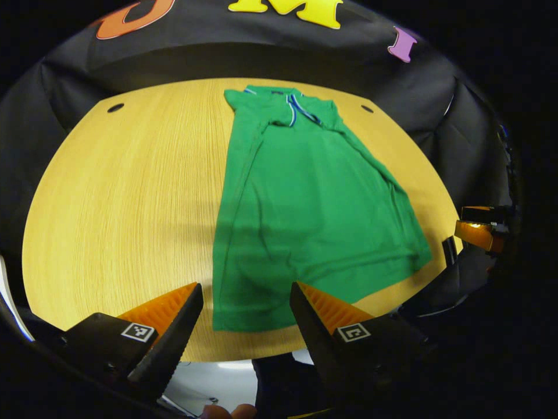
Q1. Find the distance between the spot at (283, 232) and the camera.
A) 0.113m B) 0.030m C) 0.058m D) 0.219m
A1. D

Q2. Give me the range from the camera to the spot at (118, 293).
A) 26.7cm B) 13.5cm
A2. B

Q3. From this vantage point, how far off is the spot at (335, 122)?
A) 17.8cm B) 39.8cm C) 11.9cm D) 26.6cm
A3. B

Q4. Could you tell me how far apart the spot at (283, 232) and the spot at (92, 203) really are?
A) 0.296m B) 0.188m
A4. A

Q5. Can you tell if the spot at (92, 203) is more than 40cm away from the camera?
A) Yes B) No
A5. B

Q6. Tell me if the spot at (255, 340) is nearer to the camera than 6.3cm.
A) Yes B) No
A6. B

